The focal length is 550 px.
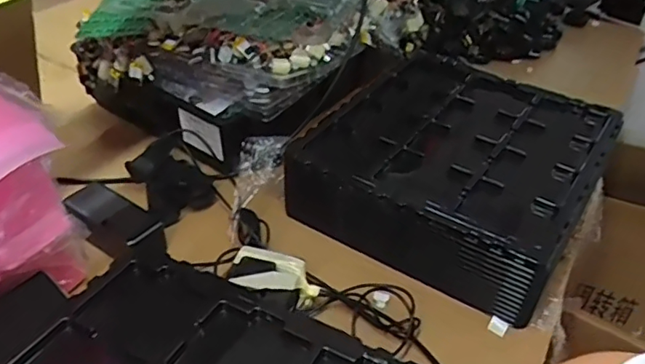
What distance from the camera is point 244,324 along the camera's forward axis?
1.641ft

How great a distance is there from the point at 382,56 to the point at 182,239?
1.392 feet

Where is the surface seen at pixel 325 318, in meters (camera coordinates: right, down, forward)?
(0.003, 0.154, 0.618)

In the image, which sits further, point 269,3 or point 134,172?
point 269,3

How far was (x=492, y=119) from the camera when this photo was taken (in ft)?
2.595

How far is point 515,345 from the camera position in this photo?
585 millimetres

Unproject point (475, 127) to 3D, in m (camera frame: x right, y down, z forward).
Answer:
(0.229, -0.081, 0.815)

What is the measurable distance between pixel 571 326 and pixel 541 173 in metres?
0.402

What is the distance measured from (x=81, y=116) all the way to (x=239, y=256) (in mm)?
442

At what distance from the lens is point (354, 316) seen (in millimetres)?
601

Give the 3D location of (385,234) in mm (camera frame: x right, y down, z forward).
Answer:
(75, 63, 659)

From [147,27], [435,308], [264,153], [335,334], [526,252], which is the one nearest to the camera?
[335,334]

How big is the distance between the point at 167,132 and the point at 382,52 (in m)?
0.360

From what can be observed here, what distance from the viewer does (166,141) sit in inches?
30.94

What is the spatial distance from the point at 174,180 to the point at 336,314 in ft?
0.940

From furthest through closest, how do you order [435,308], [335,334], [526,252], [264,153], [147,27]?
[147,27], [264,153], [435,308], [526,252], [335,334]

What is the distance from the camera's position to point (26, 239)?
528 mm

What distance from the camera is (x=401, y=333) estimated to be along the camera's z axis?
58.0cm

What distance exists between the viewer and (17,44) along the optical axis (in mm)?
760

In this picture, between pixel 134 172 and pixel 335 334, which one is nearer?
pixel 335 334

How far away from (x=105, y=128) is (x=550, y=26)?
945 mm

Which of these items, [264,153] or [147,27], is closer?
[264,153]

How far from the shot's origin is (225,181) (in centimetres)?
77.9
